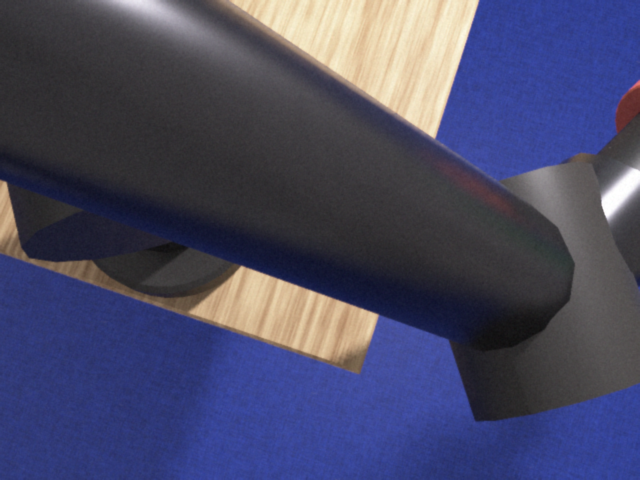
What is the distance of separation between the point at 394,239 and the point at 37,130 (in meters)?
0.12

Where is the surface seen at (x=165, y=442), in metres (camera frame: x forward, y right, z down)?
(1.280, -0.271, 0.355)

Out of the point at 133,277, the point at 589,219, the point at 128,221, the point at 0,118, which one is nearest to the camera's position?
the point at 0,118

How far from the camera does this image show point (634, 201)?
35.4 cm

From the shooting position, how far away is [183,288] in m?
0.47

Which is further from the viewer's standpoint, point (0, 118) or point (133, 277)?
point (133, 277)

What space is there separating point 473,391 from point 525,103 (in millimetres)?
1149

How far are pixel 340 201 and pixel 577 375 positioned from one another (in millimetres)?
158

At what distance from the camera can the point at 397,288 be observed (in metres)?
0.26

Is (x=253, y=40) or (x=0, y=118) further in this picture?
(x=253, y=40)

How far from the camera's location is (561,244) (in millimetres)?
323

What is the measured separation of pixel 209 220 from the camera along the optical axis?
20.7cm

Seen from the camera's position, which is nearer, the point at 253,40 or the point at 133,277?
the point at 253,40

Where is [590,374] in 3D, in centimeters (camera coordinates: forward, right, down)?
(31.7, 11.8, 5.8)

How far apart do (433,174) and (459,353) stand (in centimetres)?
13.4

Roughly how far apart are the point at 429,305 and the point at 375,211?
6.1 centimetres

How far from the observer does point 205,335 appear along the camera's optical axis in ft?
4.31

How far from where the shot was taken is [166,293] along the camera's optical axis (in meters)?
0.47

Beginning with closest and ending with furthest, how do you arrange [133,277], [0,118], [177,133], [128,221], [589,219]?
[0,118] → [177,133] → [128,221] → [589,219] → [133,277]

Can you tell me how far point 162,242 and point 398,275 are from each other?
161 millimetres

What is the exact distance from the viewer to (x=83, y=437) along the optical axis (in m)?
1.28

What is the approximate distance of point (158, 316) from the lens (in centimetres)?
132.0

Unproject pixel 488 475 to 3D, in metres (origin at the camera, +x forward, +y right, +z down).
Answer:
(1.276, 0.295, 0.412)
